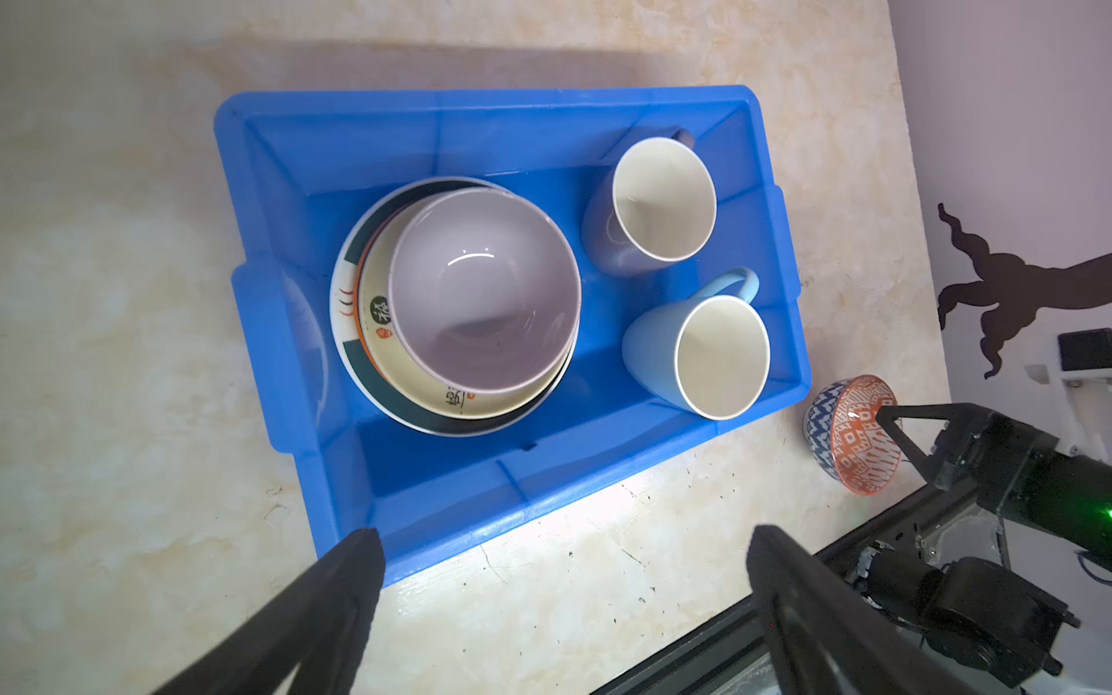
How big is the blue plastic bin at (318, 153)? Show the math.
Physical span ≈ 37.6 cm
Edges: (249, 351), (791, 246)
Span in the image = √((791 − 249)² + (351 − 246)²) = 552 px
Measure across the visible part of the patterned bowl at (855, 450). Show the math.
Physical span ≈ 12.1 cm
Edges: (841, 381), (869, 495)
Span in the image = √((869 − 841)² + (495 − 381)²) = 117 px
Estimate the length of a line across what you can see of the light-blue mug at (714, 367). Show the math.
Physical span ≈ 8.8 cm
Edges: (681, 301), (738, 415)
Span in the image = √((738 − 681)² + (415 − 301)²) = 127 px
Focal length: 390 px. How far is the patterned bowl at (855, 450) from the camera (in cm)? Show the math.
Depth = focal length × physical span ÷ span in the image = 390 × 12.1 ÷ 117 = 40.3 cm
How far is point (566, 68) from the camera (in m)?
0.36
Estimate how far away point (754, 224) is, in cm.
33.2
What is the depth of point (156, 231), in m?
0.25
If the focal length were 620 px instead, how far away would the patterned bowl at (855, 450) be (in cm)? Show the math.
Depth = focal length × physical span ÷ span in the image = 620 × 12.1 ÷ 117 = 64.1 cm
